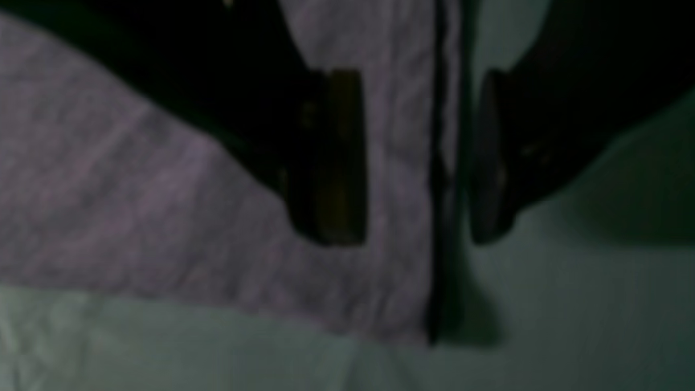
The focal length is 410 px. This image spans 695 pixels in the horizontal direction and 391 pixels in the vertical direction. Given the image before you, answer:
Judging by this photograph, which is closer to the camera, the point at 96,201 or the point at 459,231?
the point at 459,231

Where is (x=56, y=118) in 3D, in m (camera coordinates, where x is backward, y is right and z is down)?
(-0.264, -0.158, -0.043)

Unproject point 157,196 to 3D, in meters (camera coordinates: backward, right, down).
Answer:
(-0.215, -0.088, 0.000)

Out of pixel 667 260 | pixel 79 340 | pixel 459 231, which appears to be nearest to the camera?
pixel 667 260

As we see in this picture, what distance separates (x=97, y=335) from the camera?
21.8 cm

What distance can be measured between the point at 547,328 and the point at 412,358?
0.05 metres

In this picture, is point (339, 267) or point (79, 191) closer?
point (339, 267)

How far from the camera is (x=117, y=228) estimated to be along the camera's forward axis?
0.735 ft

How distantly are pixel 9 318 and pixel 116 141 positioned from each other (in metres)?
0.11

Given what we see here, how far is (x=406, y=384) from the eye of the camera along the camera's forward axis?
0.466 ft

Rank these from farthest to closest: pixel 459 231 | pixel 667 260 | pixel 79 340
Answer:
1. pixel 79 340
2. pixel 459 231
3. pixel 667 260

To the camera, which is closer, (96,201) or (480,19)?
(480,19)

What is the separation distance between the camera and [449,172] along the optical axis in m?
0.15

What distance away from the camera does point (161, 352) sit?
197 mm

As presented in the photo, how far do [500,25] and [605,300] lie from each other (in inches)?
3.97

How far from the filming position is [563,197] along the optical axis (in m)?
0.12

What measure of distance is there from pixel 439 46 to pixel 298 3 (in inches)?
2.96

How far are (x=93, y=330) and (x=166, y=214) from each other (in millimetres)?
61

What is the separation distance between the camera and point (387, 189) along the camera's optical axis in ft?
0.51

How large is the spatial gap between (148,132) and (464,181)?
0.16m

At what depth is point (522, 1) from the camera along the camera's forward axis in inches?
5.62

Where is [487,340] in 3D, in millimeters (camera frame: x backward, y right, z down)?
(-131, 44, 47)

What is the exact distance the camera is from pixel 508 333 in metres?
0.13
